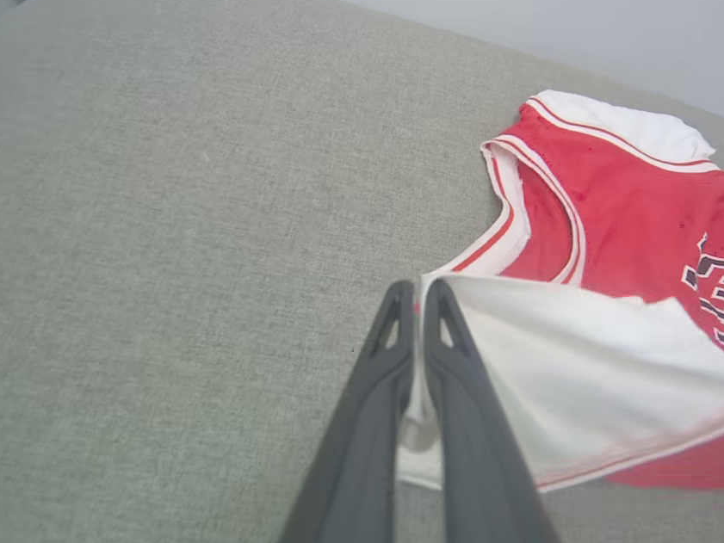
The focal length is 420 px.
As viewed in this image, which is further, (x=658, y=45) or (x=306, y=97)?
(x=658, y=45)

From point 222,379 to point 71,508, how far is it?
0.066 metres

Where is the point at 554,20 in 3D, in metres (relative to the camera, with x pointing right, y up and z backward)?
(0.262, 0.347, -0.535)

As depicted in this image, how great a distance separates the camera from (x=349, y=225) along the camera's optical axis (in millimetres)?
244

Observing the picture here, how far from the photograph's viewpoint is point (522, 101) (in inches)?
13.35

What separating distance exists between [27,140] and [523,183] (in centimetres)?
29.4

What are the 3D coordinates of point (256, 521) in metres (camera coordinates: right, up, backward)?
(-0.040, -0.096, -0.171)

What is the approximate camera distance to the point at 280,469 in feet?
0.592

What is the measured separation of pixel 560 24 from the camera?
53.7 centimetres

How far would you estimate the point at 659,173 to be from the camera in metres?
0.283

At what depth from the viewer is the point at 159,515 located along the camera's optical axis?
170 mm

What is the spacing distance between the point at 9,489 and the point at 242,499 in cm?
8.1

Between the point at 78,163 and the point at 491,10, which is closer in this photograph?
the point at 78,163

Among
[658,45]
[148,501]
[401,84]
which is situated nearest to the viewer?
[148,501]

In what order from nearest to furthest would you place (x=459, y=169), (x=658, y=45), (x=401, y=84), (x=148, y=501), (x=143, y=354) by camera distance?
(x=148, y=501), (x=143, y=354), (x=459, y=169), (x=401, y=84), (x=658, y=45)

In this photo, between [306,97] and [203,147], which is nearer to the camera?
[203,147]

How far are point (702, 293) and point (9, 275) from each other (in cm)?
38.0

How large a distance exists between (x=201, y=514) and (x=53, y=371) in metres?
0.085

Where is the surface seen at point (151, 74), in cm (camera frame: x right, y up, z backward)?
(-13.9, 13.2, -30.2)

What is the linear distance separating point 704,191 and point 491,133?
159 mm

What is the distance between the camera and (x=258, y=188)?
0.252m

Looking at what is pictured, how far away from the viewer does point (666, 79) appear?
0.552 metres

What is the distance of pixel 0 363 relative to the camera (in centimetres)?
19.1
